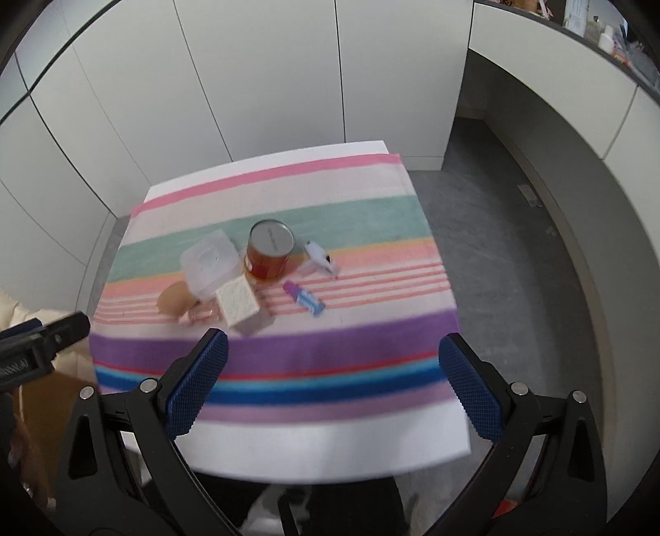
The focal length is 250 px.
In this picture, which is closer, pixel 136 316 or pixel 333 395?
pixel 333 395

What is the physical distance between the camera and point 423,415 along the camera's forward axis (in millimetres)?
236

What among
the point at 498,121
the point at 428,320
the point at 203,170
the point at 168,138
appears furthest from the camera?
the point at 498,121

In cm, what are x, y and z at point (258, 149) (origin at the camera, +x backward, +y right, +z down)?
(-91.6, -28.8, -44.0)

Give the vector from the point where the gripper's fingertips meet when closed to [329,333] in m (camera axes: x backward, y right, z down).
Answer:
(-0.165, -0.003, 0.050)

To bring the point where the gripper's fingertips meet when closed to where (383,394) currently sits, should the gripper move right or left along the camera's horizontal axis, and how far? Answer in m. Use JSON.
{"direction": "right", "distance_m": 0.057}

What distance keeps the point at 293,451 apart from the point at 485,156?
1455 millimetres

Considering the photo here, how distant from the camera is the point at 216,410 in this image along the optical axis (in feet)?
0.825

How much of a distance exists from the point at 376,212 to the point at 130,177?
3.980 feet

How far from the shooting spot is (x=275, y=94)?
714 millimetres

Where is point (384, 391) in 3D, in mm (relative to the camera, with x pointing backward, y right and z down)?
(-255, 60, 148)

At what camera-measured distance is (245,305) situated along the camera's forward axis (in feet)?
0.873

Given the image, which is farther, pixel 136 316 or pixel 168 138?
pixel 168 138

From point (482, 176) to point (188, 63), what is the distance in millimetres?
1307

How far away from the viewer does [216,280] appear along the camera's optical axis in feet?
0.981

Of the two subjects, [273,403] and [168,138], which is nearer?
[273,403]

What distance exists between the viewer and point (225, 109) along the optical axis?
0.735m

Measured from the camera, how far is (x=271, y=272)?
11.98 inches

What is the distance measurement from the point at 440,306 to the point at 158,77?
1033 millimetres

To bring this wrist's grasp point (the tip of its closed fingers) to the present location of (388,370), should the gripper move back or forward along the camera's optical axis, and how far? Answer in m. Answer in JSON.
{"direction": "forward", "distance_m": 0.137}

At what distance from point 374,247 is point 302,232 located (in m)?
0.107

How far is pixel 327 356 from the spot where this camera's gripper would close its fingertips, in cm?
16.9

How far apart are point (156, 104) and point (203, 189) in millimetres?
619

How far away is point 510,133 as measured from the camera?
1072mm

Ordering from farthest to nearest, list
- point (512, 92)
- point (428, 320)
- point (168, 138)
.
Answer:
point (512, 92) → point (168, 138) → point (428, 320)

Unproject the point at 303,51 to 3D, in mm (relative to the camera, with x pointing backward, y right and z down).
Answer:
(-583, -85, -644)

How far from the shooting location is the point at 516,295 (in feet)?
2.404
